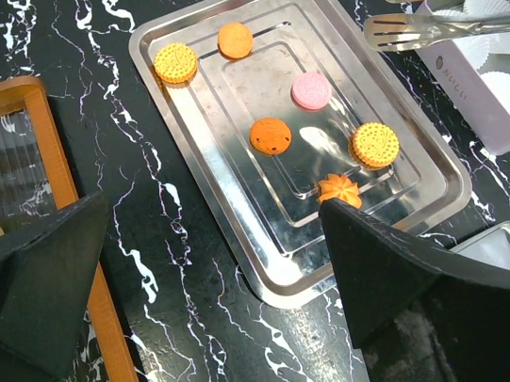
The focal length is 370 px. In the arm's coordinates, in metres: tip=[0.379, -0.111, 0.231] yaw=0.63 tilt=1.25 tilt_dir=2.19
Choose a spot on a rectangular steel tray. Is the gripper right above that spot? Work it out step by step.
Rectangular steel tray: pixel (260, 198)
Spot straight below the gripper: (209, 264)
Gap right in the picture ~ 0.051 m
Gap up in the picture ~ 0.066 m
Picture right, in the arm's axes = (cos(yaw), sin(yaw)) = (cos(0.63), sin(0.63)) = (0.808, 0.589)
Picture up, in the arm's axes = (-sin(yaw), cos(yaw)) = (-0.589, 0.808)
Move = gap right * picture right + gap up * picture up = 0.051 * (0.808, 0.589) + 0.066 * (-0.589, 0.808) = (0.002, 0.083) m
Goal = tip + move = (0.379, -0.111) + (0.002, 0.083) = (0.381, -0.028) m
Length of the move = sqrt(0.002**2 + 0.083**2) = 0.083 m
Lined up (within 0.02 m)? 0.083 >= 0.02, so no
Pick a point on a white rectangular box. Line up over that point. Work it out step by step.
White rectangular box: pixel (490, 120)
Spot straight below the gripper: (209, 264)
Gap right in the picture ~ 0.295 m
Gap up in the picture ~ 0.148 m
Picture right, in the arm's axes = (cos(yaw), sin(yaw)) = (cos(0.63), sin(0.63)) = (0.808, 0.589)
Picture up, in the arm's axes = (-sin(yaw), cos(yaw)) = (-0.589, 0.808)
Move = gap right * picture right + gap up * picture up = 0.295 * (0.808, 0.589) + 0.148 * (-0.589, 0.808) = (0.151, 0.293) m
Goal = tip + move = (0.379, -0.111) + (0.151, 0.293) = (0.530, 0.182) m
Length of the move = sqrt(0.151**2 + 0.293**2) = 0.330 m
Lined up before moving (within 0.02 m)? 0.330 >= 0.02, so no
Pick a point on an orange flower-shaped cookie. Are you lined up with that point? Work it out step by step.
Orange flower-shaped cookie: pixel (337, 186)
Spot straight below the gripper: (209, 264)
Gap right in the picture ~ 0.128 m
Gap up in the picture ~ 0.077 m
Picture right, in the arm's axes = (cos(yaw), sin(yaw)) = (cos(0.63), sin(0.63)) = (0.808, 0.589)
Picture up, in the arm's axes = (-sin(yaw), cos(yaw)) = (-0.589, 0.808)
Move = gap right * picture right + gap up * picture up = 0.128 * (0.808, 0.589) + 0.077 * (-0.589, 0.808) = (0.058, 0.138) m
Goal = tip + move = (0.379, -0.111) + (0.058, 0.138) = (0.437, 0.027) m
Length of the move = sqrt(0.058**2 + 0.138**2) = 0.150 m
Lined up (within 0.02 m)? 0.150 >= 0.02, so no
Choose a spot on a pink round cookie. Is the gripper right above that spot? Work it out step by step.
Pink round cookie: pixel (310, 90)
Spot straight below the gripper: (209, 264)
Gap right in the picture ~ 0.110 m
Gap up in the picture ~ 0.191 m
Picture right, in the arm's axes = (cos(yaw), sin(yaw)) = (cos(0.63), sin(0.63)) = (0.808, 0.589)
Picture up, in the arm's axes = (-sin(yaw), cos(yaw)) = (-0.589, 0.808)
Move = gap right * picture right + gap up * picture up = 0.110 * (0.808, 0.589) + 0.191 * (-0.589, 0.808) = (-0.024, 0.219) m
Goal = tip + move = (0.379, -0.111) + (-0.024, 0.219) = (0.355, 0.108) m
Length of the move = sqrt((-0.024)**2 + 0.219**2) = 0.220 m
Lined up (within 0.02 m)? 0.220 >= 0.02, so no
